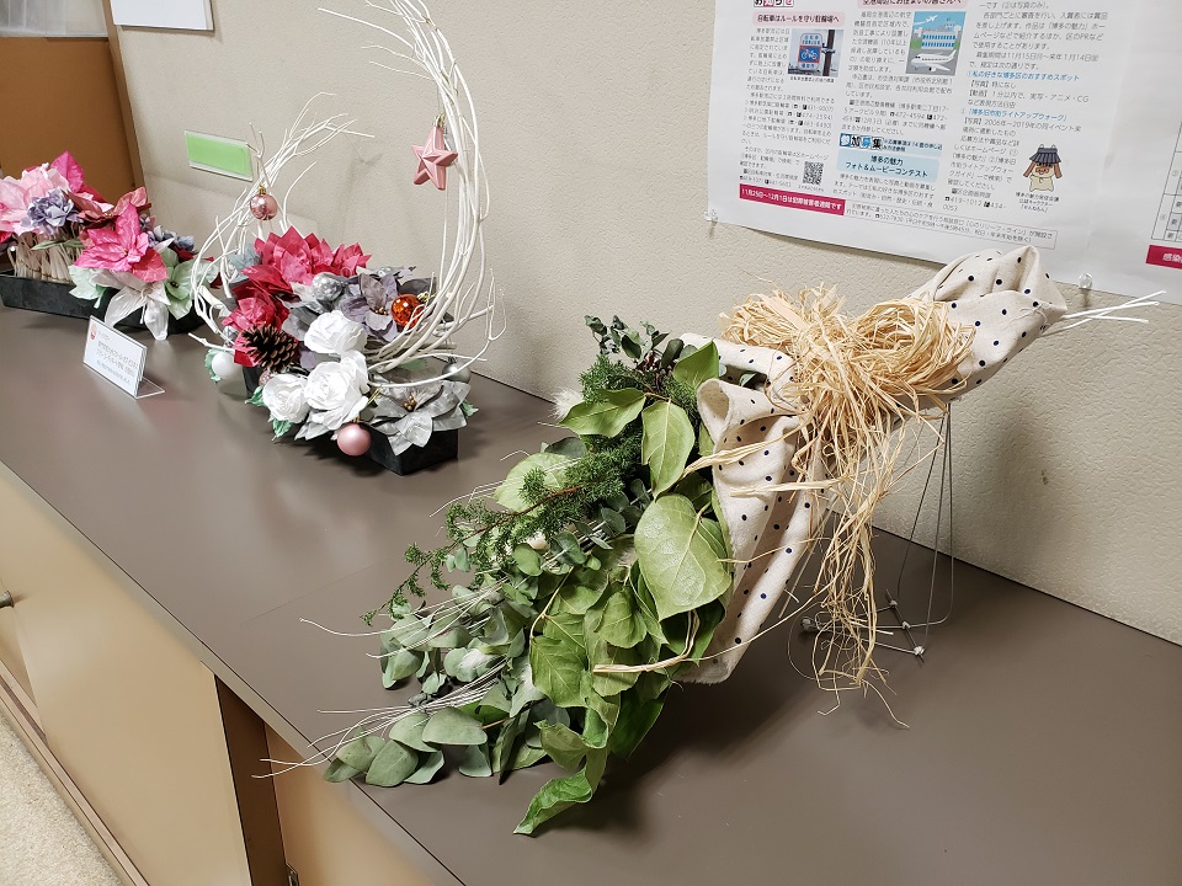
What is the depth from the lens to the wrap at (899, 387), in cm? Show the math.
Opposite edges: (1020, 247), (704, 684)
Physical span across the line of sight ≈ 32.8 cm
Apparent span = √((1020 − 704)² + (684 − 247)²) = 539 px
Focal length ≈ 890 px
Distance from the camera = focal length × physical span ÷ apparent span = 890 × 32.8 ÷ 539 = 54.2 cm
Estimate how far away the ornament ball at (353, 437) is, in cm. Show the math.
Opposite edges: (335, 438), (371, 438)
Physical span across the line of sight ≈ 3.2 cm
Apparent span = 371 − 335 = 36 px
Distance from the camera = focal length × physical span ÷ apparent span = 890 × 3.2 ÷ 36 = 79.1 cm
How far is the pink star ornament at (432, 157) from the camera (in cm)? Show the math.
Opposite edges: (438, 123), (438, 190)
Physical span across the line of sight ≈ 5.6 cm
Apparent span = 190 − 123 = 67 px
Distance from the camera = focal length × physical span ÷ apparent span = 890 × 5.6 ÷ 67 = 74.4 cm
